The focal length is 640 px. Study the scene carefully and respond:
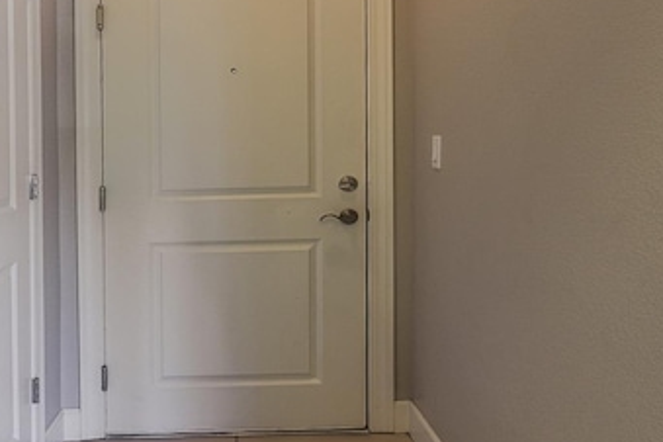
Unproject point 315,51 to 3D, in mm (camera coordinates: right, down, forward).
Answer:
(-60, -656, 2500)

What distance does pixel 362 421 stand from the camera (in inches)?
101

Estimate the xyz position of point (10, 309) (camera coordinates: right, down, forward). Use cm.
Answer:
(-99, 28, 200)

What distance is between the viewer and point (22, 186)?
2.10 meters

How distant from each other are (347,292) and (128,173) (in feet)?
3.20

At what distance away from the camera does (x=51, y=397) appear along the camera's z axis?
241cm

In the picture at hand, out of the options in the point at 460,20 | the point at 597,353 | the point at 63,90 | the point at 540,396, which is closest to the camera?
the point at 597,353

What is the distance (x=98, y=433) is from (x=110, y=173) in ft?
3.36

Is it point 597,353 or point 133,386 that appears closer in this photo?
point 597,353

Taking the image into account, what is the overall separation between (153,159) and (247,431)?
114 cm

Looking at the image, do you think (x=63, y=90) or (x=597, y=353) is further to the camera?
(x=63, y=90)

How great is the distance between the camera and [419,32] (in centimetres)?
243

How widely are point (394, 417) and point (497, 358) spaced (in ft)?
3.39

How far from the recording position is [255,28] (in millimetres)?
2490

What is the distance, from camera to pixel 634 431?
1064 millimetres

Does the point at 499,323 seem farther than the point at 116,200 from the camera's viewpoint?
No

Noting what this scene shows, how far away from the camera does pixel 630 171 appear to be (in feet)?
3.54

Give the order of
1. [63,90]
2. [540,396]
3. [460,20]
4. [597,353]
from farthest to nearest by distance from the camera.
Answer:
[63,90], [460,20], [540,396], [597,353]

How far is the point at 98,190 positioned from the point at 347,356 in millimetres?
1173

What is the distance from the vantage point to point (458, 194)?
1.98 metres

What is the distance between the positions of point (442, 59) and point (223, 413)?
1.59 metres

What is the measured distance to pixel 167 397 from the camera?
2548 millimetres

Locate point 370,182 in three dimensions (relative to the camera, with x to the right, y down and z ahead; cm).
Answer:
(16, -15, 253)
